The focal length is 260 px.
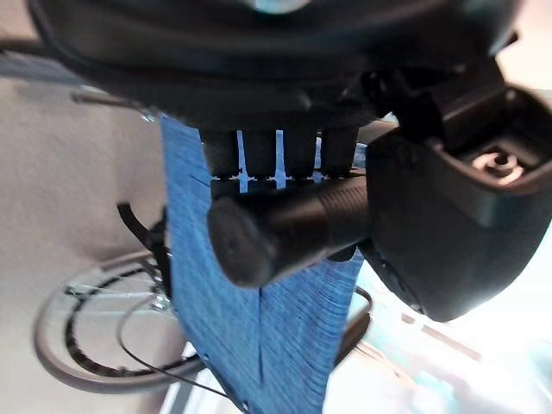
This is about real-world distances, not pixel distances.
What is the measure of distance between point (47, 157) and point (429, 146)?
83.4 cm

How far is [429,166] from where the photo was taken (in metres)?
0.06

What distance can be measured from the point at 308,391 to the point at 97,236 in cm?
75.5

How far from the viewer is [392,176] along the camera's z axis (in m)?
0.07

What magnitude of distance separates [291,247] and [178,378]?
58.2 centimetres

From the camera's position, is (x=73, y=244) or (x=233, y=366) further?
(x=73, y=244)

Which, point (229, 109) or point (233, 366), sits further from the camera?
point (233, 366)

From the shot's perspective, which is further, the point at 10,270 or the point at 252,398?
the point at 10,270

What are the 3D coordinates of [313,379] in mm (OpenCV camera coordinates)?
(26, 168, 267)

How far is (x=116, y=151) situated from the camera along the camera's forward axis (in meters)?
0.73

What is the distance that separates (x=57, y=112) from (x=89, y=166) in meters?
0.14

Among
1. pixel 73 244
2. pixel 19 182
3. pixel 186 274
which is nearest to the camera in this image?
pixel 186 274

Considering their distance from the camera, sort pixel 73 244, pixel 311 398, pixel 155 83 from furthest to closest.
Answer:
pixel 73 244
pixel 311 398
pixel 155 83

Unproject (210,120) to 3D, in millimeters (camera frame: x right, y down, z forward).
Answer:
(-21, -26, 71)

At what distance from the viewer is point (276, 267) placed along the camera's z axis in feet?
0.32

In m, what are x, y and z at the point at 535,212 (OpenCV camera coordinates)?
(0.051, -0.001, 0.053)

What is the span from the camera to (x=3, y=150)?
556 millimetres

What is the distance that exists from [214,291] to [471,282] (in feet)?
1.34

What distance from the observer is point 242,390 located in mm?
412

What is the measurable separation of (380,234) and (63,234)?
2.850ft

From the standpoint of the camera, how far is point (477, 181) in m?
0.05

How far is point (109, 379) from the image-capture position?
477mm

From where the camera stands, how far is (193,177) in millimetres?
399
